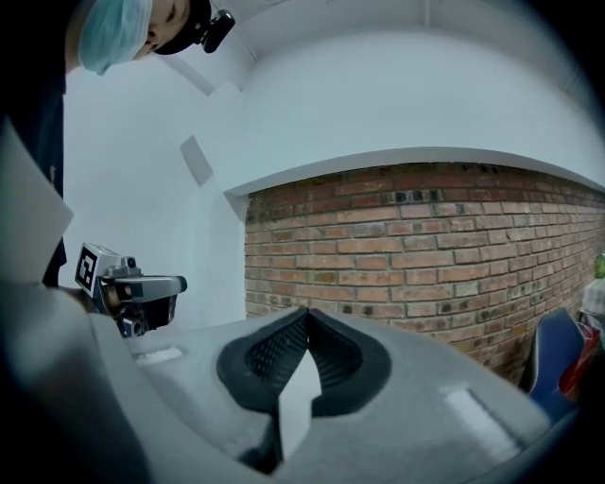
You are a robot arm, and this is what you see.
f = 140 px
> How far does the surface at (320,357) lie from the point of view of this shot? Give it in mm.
83
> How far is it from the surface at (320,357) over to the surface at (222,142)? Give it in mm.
903
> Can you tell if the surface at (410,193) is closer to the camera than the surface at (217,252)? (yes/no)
Yes.
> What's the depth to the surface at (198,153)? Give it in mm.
524
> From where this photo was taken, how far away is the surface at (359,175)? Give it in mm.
536
